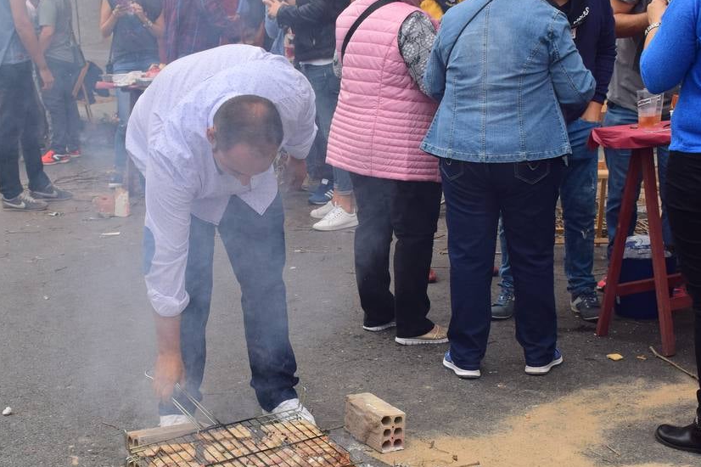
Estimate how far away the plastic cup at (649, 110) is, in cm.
455.1
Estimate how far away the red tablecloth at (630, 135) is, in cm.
436.3
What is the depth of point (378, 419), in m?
3.742
